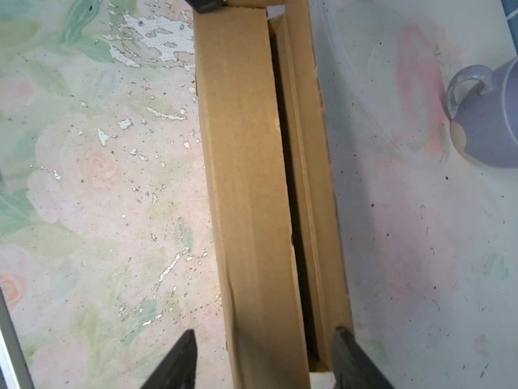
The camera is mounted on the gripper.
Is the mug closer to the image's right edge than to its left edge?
yes

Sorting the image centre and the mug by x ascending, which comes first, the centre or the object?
the centre

